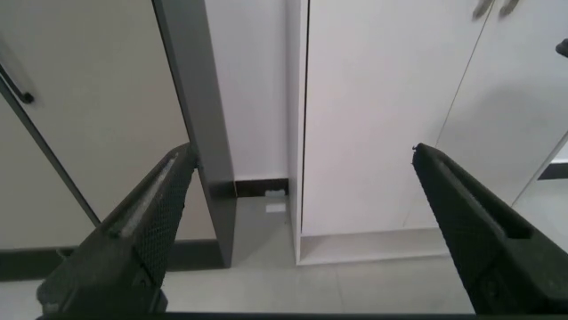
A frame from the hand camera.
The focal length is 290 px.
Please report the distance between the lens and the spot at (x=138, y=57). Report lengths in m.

~0.386 meters

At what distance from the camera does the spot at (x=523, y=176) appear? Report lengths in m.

~0.567 meters

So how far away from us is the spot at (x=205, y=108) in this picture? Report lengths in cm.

~53.1 centimeters

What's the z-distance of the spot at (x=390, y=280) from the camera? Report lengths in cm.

~67.9 centimeters

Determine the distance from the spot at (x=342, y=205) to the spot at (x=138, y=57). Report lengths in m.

~0.440 meters

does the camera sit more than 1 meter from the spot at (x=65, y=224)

No

